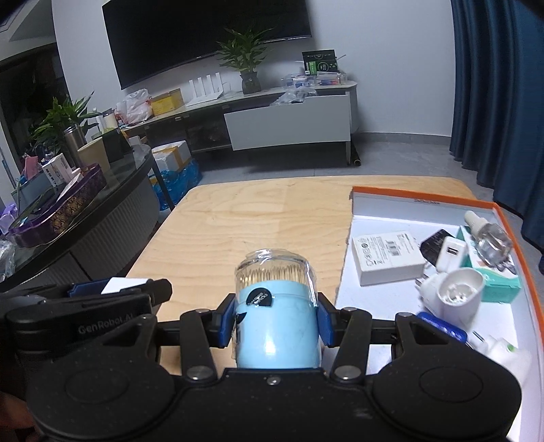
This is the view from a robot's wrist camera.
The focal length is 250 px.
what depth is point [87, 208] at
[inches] 17.0 in
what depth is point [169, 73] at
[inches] 52.9 in
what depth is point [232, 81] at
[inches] 53.3 in
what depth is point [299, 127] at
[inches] 43.3 in
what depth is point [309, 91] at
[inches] 40.9 in
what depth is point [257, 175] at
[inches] 53.8 in
